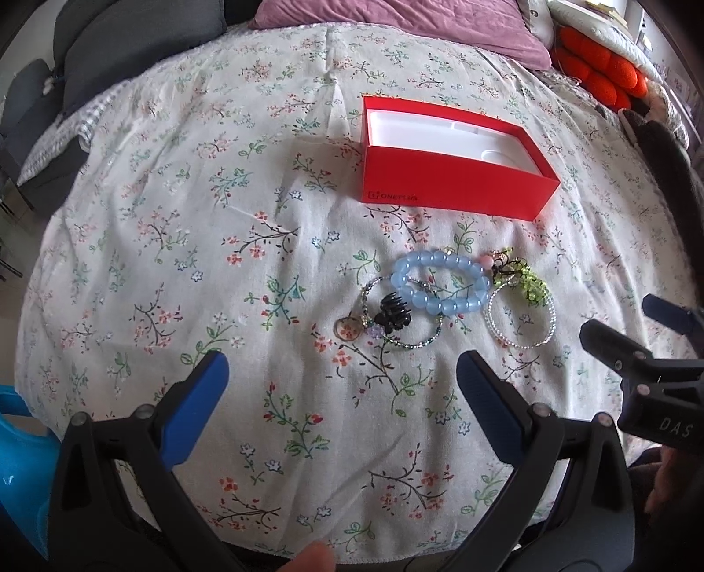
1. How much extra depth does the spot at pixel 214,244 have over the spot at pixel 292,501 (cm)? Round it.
7
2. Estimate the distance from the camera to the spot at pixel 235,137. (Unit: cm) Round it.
26
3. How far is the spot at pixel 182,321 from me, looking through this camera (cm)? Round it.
17
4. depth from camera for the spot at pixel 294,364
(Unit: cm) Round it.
16
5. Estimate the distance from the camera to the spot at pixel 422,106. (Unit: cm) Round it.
22
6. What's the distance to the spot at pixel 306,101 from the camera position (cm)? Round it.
29
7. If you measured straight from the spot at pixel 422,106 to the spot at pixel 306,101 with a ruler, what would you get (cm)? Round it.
15
